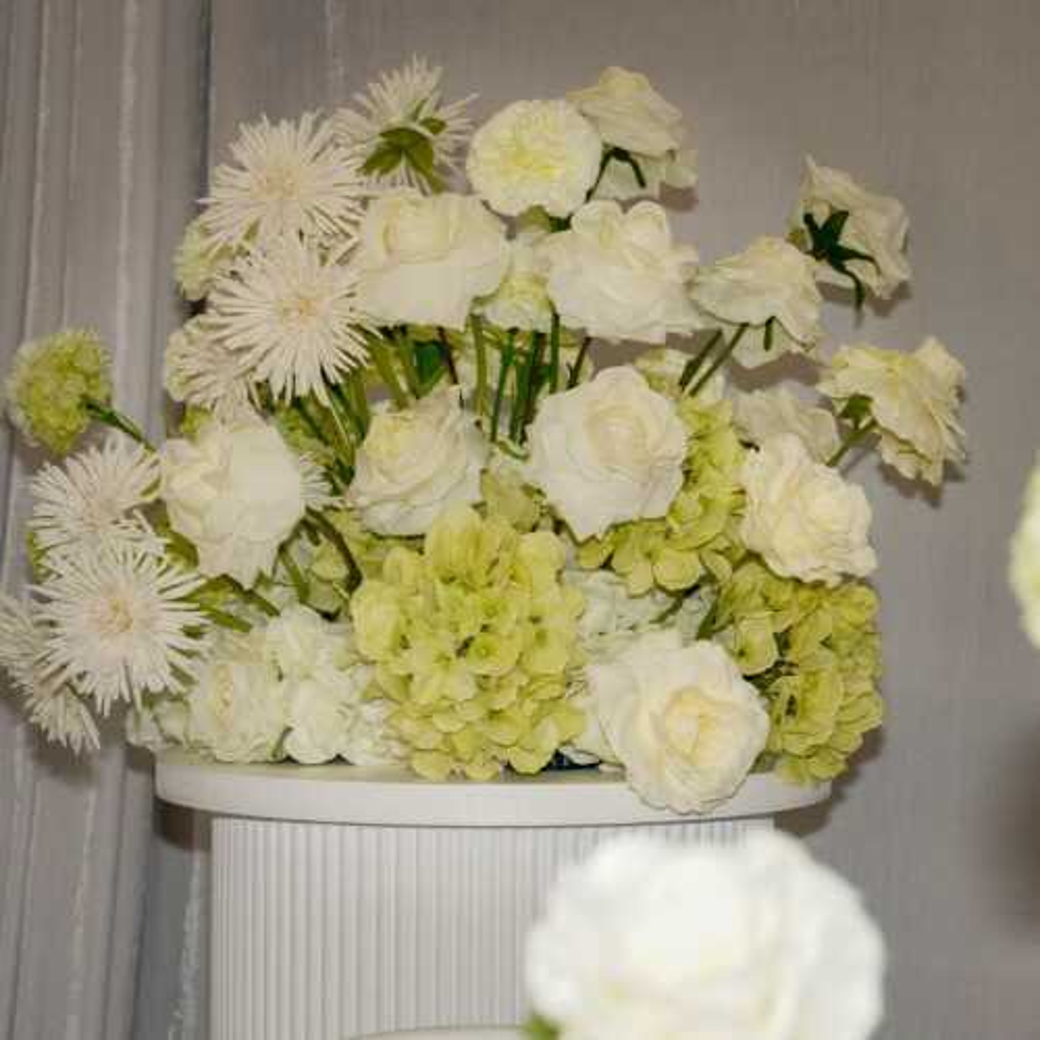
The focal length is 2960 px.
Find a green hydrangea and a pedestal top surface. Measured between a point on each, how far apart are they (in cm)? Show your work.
Green hydrangea: at (475, 645), depth ≈ 155.0 cm
Pedestal top surface: at (444, 801), depth ≈ 154.8 cm
Gap across the image ≈ 8.3 cm
Depth gap = 155.0 - 154.8 = 0.2 cm
Straight-line distance = sqrt(gap across the image^2 + depth gap^2) = sqrt(8.3^2 + 0.2^2) = 8.3 cm
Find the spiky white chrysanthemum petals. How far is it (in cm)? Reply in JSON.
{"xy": [117, 622], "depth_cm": 162.5}
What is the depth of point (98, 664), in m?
1.620
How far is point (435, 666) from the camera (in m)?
1.543
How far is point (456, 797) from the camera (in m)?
1.547
